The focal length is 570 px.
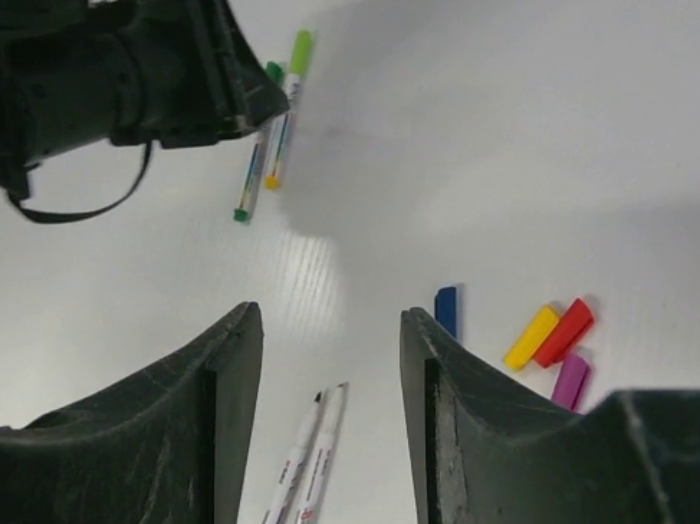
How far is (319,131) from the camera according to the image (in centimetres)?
43.5

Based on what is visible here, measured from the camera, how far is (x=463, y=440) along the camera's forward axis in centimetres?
6.1

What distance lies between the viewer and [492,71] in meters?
0.38

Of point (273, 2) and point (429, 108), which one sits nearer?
point (429, 108)

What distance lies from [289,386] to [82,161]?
0.34 meters

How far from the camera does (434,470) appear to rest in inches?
3.21

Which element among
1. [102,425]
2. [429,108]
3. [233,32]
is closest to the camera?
[102,425]

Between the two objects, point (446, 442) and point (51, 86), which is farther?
point (51, 86)

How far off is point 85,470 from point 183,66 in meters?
0.29

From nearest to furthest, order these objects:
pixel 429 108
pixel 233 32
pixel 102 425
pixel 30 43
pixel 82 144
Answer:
pixel 102 425 < pixel 30 43 < pixel 82 144 < pixel 233 32 < pixel 429 108

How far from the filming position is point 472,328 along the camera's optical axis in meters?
0.34

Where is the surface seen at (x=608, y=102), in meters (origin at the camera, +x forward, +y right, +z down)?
(0.341, 0.158, -0.098)

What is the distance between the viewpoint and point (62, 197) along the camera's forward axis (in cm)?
55.3

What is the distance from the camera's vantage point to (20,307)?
1.731 ft

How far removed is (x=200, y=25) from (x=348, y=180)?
150 millimetres

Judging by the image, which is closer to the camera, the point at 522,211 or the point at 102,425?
the point at 102,425

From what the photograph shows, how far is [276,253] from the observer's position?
0.42m

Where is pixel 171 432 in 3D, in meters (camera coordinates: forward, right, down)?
(0.074, -0.023, 0.022)

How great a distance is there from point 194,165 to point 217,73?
179mm

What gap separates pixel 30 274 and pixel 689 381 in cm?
54.0

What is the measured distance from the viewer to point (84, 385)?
459mm

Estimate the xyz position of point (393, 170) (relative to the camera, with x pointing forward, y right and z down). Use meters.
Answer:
(0.395, 0.030, -0.065)

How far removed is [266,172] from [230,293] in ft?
0.32
